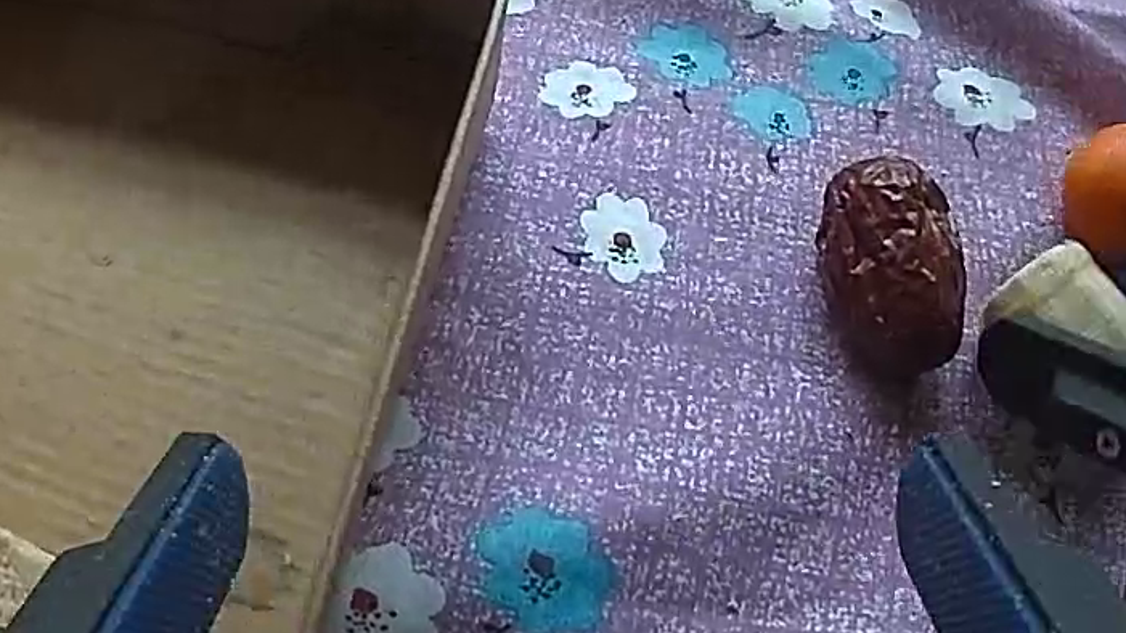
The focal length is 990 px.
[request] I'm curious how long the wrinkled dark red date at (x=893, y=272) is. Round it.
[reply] 0.04 m, roughly.
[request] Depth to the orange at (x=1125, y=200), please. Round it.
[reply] Estimated at 0.19 m.
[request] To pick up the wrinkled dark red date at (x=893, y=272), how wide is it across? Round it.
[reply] Around 0.03 m, I'd say.
